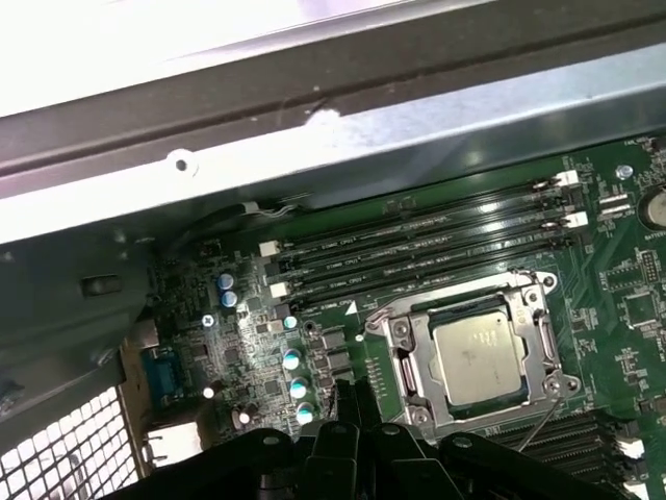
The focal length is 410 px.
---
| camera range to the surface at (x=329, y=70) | 6.2 cm |
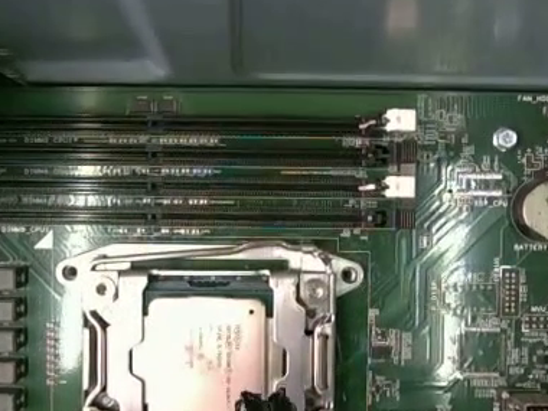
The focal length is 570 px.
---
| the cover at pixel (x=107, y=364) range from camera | 18.3 cm |
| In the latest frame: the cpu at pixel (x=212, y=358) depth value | 18.3 cm |
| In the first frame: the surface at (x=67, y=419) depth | 14.3 cm |
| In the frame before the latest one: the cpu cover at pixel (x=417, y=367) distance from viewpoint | 20.8 cm |
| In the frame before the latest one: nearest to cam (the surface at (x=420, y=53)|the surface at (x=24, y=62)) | the surface at (x=420, y=53) |
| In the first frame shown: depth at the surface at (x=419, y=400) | 20.9 cm |
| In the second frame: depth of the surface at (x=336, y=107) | 19.3 cm |
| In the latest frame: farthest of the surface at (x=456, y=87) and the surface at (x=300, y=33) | the surface at (x=456, y=87) |
